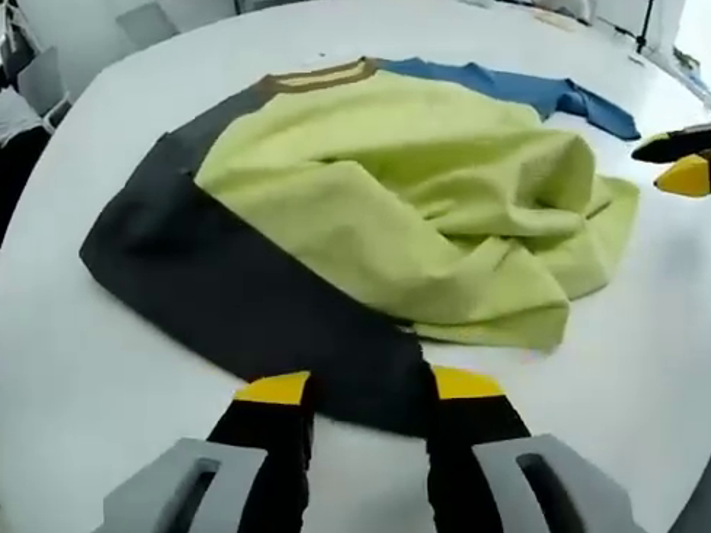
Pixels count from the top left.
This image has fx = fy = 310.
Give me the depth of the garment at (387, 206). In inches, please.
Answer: The camera is 5.2 in from the garment at (387, 206).
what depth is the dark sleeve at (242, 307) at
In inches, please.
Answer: Roughly 5.4 in.
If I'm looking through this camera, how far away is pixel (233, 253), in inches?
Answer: The camera is 5.8 in from pixel (233, 253).
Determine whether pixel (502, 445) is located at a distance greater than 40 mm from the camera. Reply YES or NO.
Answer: YES.
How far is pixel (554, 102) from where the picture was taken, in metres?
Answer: It's roughly 0.252 m from the lens.
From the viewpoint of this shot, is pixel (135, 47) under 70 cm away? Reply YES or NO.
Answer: NO.
